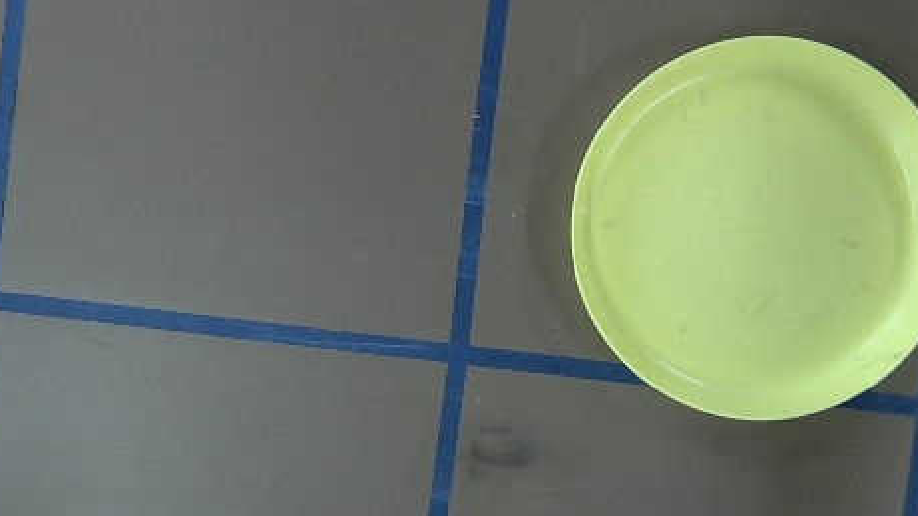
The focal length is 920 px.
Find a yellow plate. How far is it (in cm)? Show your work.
Position in the image: (763, 228)
Edges: (763, 36), (763, 421)
Size in the image = 421 - 36 = 385 px
Real size: about 18.6 cm
Distance = focal length * real size / size in the image = 920 * 18.6 / 385 = 44.4 cm
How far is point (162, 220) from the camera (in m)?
0.467
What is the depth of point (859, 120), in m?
0.450
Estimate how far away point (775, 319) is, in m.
0.458
